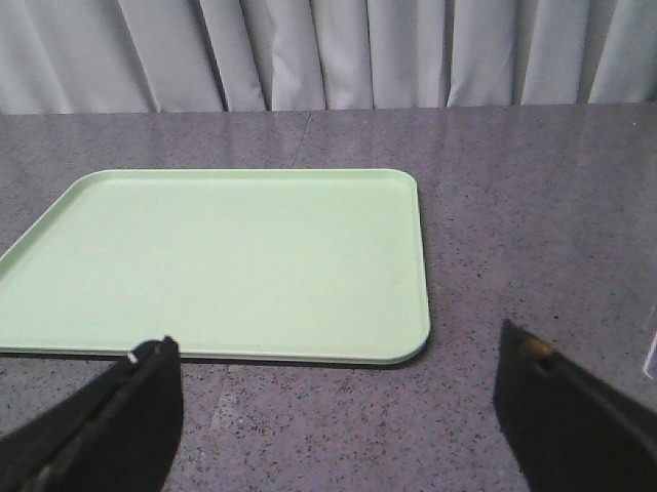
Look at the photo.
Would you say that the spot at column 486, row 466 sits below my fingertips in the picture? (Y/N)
Y
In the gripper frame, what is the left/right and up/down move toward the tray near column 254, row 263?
Left 6.7 centimeters; down 10.7 centimeters
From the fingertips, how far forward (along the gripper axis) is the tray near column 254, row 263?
Roughly 30.4 centimeters
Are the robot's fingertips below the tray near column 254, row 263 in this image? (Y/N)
Y
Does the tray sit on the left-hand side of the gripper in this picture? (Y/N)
Y
